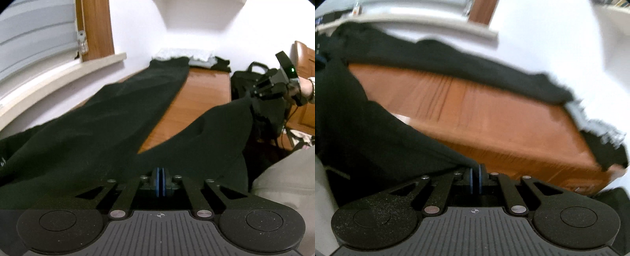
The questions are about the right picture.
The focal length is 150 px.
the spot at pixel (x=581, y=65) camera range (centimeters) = 42.7
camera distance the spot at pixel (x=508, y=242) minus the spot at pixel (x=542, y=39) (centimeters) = -35.3
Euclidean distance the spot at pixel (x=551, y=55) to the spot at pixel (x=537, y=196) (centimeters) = 54.3
